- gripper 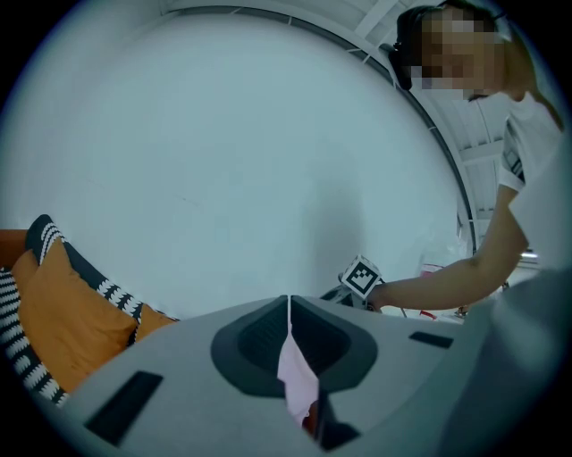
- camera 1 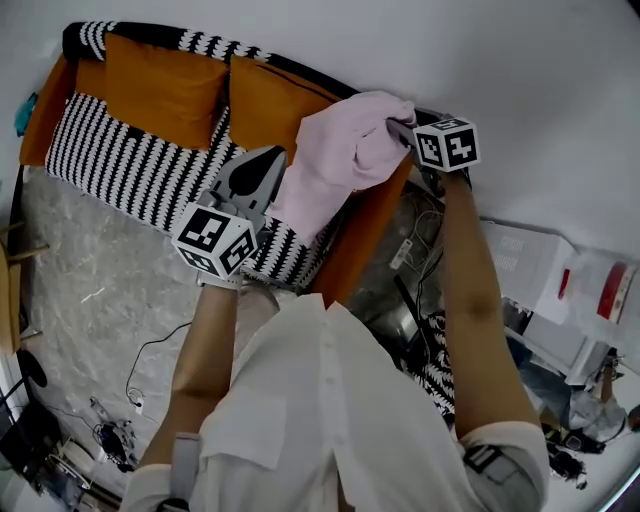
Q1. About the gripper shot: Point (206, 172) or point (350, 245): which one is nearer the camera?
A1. Point (206, 172) is closer.

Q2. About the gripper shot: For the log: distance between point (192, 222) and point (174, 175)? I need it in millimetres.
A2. I get 162 mm.

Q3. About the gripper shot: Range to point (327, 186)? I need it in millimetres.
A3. It's about 454 mm away.

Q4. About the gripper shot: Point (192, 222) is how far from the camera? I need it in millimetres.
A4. Roughly 346 mm from the viewpoint.

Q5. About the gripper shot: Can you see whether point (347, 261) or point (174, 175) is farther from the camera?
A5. I'd go with point (347, 261).

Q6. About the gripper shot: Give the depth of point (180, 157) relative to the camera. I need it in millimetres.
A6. Approximately 329 mm.

